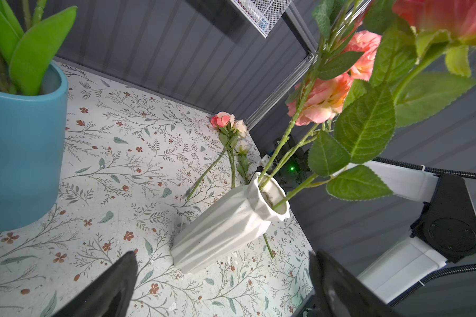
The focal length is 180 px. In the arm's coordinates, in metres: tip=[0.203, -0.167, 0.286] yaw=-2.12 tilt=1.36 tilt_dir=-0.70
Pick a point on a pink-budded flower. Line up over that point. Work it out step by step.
Pink-budded flower: at (327, 96)
Going straight down, the gripper lands: below the picture
Offset right in the picture ~ 0.082 m
Offset up in the picture ~ 0.155 m
Picture right, in the arm's axes = (cos(yaw), sin(yaw)) = (cos(-2.12), sin(-2.12)) = (-0.522, -0.853)
Picture up, in the arm's axes = (-sin(yaw), cos(yaw)) = (0.853, -0.522)
Move = offset right * picture right + offset up * picture up = 0.082 * (-0.522, -0.853) + 0.155 * (0.853, -0.522) = (0.089, -0.151) m
Goal = tip + move = (0.203, -0.167) + (0.089, -0.151) = (0.292, -0.318) m
Distance to move = sqrt(0.089**2 + (-0.151)**2) = 0.175 m
Lined up to begin with (within 0.02 m)? 0.175 >= 0.02, so no
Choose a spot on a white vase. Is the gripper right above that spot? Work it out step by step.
White vase: at (239, 217)
Going straight down, the gripper lands: below the picture
Offset right in the picture ~ 0.091 m
Offset up in the picture ~ 0.099 m
Picture right, in the arm's axes = (cos(yaw), sin(yaw)) = (cos(-2.12), sin(-2.12)) = (-0.522, -0.853)
Picture up, in the arm's axes = (-sin(yaw), cos(yaw)) = (0.853, -0.522)
Move = offset right * picture right + offset up * picture up = 0.091 * (-0.522, -0.853) + 0.099 * (0.853, -0.522) = (0.037, -0.129) m
Goal = tip + move = (0.203, -0.167) + (0.037, -0.129) = (0.240, -0.296) m
Distance to move = sqrt(0.037**2 + (-0.129)**2) = 0.134 m
Lined up (within 0.02 m)? 0.134 >= 0.02, so no
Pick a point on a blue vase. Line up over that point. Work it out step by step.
Blue vase: at (17, 124)
Going straight down, the gripper lands: below the picture
Offset right in the picture ~ -0.149 m
Offset up in the picture ~ 0.093 m
Picture right, in the arm's axes = (cos(yaw), sin(yaw)) = (cos(-2.12), sin(-2.12)) = (-0.522, -0.853)
Picture up, in the arm's axes = (-sin(yaw), cos(yaw)) = (0.853, -0.522)
Move = offset right * picture right + offset up * picture up = -0.149 * (-0.522, -0.853) + 0.093 * (0.853, -0.522) = (0.157, 0.079) m
Goal = tip + move = (0.203, -0.167) + (0.157, 0.079) = (0.360, -0.088) m
Distance to move = sqrt(0.157**2 + 0.079**2) = 0.176 m
Lined up to begin with (within 0.02 m)? 0.176 >= 0.02, so no
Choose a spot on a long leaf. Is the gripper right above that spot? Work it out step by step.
Long leaf: at (40, 43)
Going straight down, the gripper lands: below the picture
Offset right in the picture ~ -0.159 m
Offset up in the picture ~ 0.128 m
Picture right, in the arm's axes = (cos(yaw), sin(yaw)) = (cos(-2.12), sin(-2.12)) = (-0.522, -0.853)
Picture up, in the arm's axes = (-sin(yaw), cos(yaw)) = (0.853, -0.522)
Move = offset right * picture right + offset up * picture up = -0.159 * (-0.522, -0.853) + 0.128 * (0.853, -0.522) = (0.192, 0.069) m
Goal = tip + move = (0.203, -0.167) + (0.192, 0.069) = (0.395, -0.098) m
Distance to move = sqrt(0.192**2 + 0.069**2) = 0.204 m
Lined up (within 0.02 m)? 0.204 >= 0.02, so no
